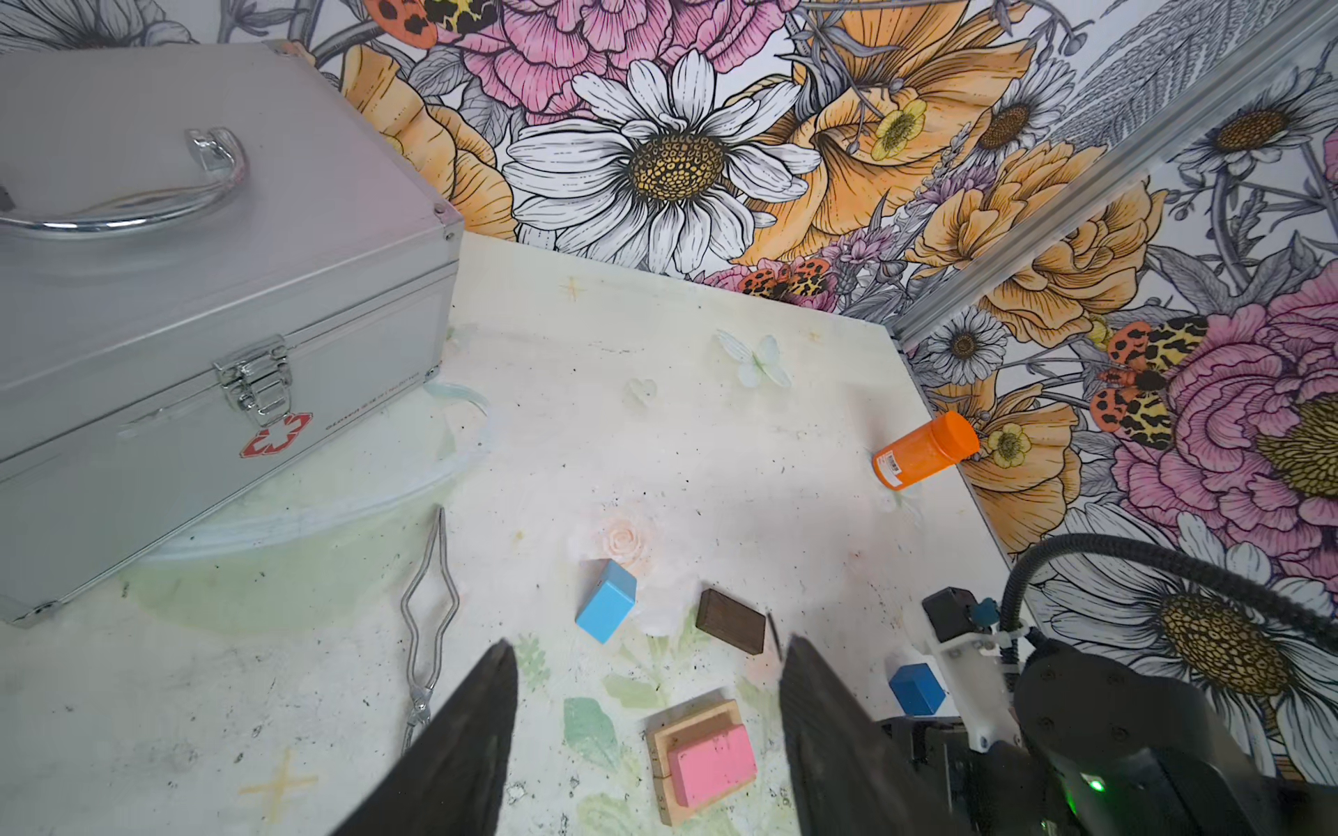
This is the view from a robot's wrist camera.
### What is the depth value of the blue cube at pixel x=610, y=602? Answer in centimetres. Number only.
35.3

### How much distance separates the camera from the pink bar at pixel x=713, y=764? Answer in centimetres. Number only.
32.2

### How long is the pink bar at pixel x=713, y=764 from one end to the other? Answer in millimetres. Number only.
61

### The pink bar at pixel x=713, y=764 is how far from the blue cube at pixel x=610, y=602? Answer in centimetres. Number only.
12.2

